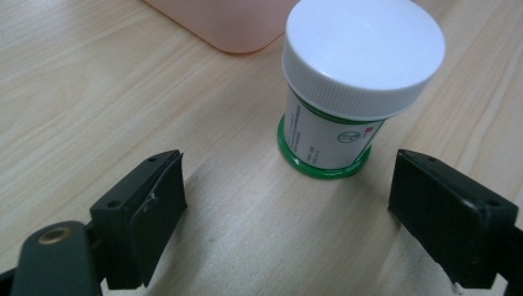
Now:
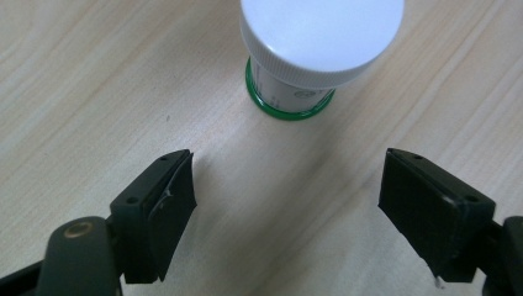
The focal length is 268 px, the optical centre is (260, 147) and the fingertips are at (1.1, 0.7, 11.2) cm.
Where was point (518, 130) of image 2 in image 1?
out of view
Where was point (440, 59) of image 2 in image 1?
[472, 117]
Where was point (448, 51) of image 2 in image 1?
[477, 110]
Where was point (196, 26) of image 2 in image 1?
[229, 96]
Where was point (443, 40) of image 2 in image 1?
[468, 100]
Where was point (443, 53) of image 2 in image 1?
[473, 112]
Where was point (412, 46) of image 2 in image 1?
[439, 107]
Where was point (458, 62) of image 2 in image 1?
[492, 119]
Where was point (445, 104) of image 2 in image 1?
[495, 160]
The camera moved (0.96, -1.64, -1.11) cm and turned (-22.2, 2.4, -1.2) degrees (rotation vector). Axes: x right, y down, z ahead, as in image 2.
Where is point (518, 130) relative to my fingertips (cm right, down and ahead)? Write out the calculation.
Same point in image 1: out of view, so can't triangulate
Depth by eye ≈ 12.1 cm
Right of the camera ≈ 11.8 cm
Down from the camera ≈ -0.8 cm
Offset = (right, down, depth) − fingertips = (11.8, -0.8, 12.1) − (1.1, 0.7, 11.2) = (10.7, -1.5, 0.9) cm
Would the fingertips close on that exact spot? no
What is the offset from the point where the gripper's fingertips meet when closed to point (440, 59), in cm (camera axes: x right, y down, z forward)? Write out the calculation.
Same point in image 1: (472, 117)
Lens distortion: small
Corrected for the turn = (472, 117) rotated by (22.2, -2.4, 1.2) degrees = (481, 9)
Parallax in y = 9 − 59 = -50 px
Pixels from centre = 9 − 147 = -138 px
Depth = (focal length × move down − pixels from centre × move ahead) ÷ parallax = (268 × (-1.64) − (-138) × (-1.11)) ÷ (-50) = (-439.52 − 153.18) ÷ (-50) = -592.7 ÷ (-50) = 11.9 cm
Right of the camera = (x − centre x) × depth ÷ focal length = (440 − 260) × 11.9 ÷ 268 = 8.0 cm
Down from the camera = (y − centre y) × depth ÷ focal length = (59 − 147) × 11.9 ÷ 268 = -3.9 cm
Offset = (right, down, depth) − fingertips = (8.0, -3.9, 11.9) − (1.1, 0.7, 11.2) = (6.9, -4.6, 0.7) cm
Would the fingertips close on that exact spot? no
